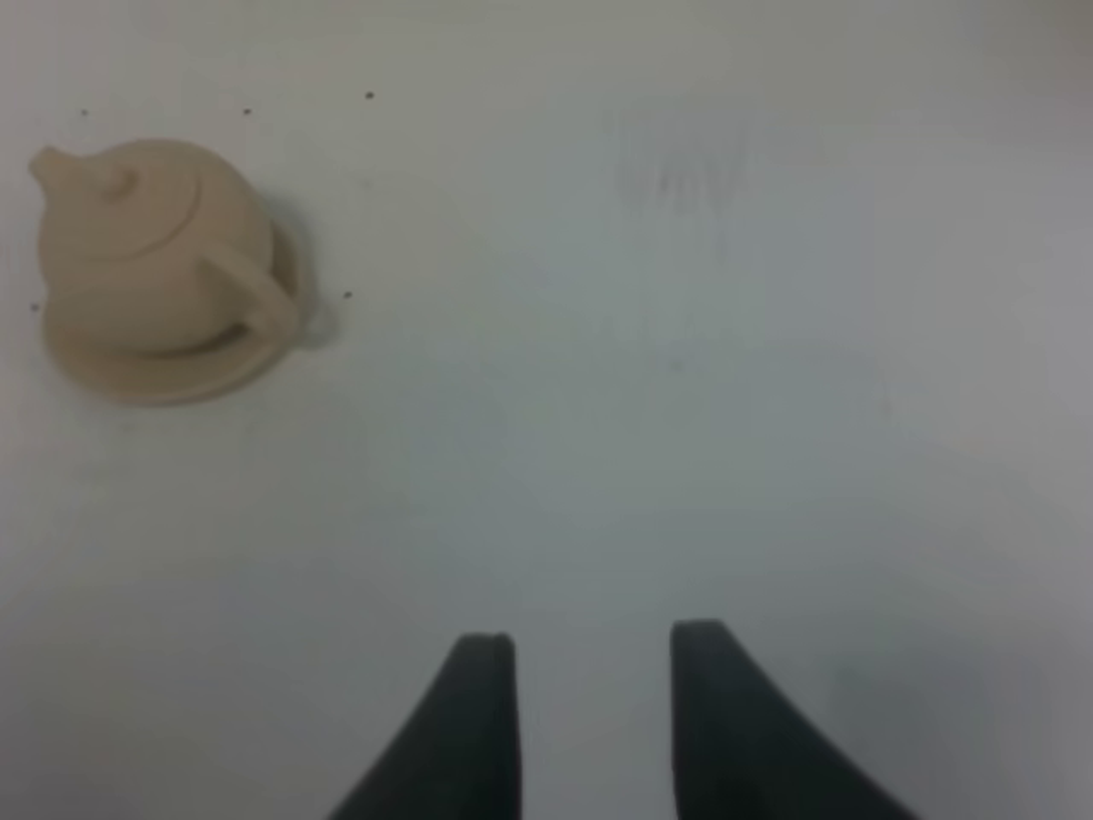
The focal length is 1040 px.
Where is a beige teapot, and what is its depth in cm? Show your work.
Position in the image: (168, 269)
Endpoints: (160, 141), (180, 399)
Apparent span = √((180 - 160)² + (399 - 141)²) = 259 px
Actual span ≈ 10.1 cm
Depth = focal length · actual span / apparent span = 1040 · 10.1 / 259 = 40.6 cm
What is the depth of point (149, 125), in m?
0.527
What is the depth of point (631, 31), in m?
0.542
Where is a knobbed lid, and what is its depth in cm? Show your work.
Position in the image: (120, 200)
Endpoints: (48, 205), (196, 199)
Apparent span = √((196 - 48)² + (205 - 199)²) = 148 px
Actual span ≈ 5.5 cm
Depth = focal length · actual span / apparent span = 1040 · 5.5 / 148 = 38.6 cm
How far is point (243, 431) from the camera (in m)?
0.430
